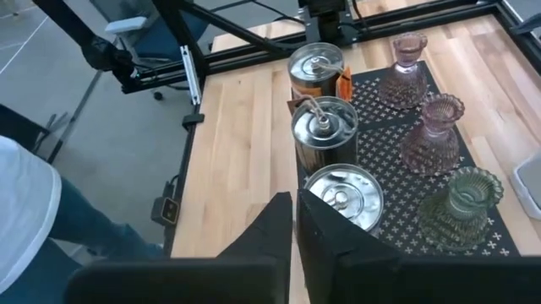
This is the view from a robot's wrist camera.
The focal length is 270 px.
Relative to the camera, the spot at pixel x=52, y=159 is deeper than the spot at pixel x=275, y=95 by 153cm.
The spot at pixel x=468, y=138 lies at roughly 49cm from the camera.
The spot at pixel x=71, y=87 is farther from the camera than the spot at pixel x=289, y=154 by 220cm.
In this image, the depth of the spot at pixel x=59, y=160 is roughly 218cm.
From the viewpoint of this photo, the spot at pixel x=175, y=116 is 205cm away.
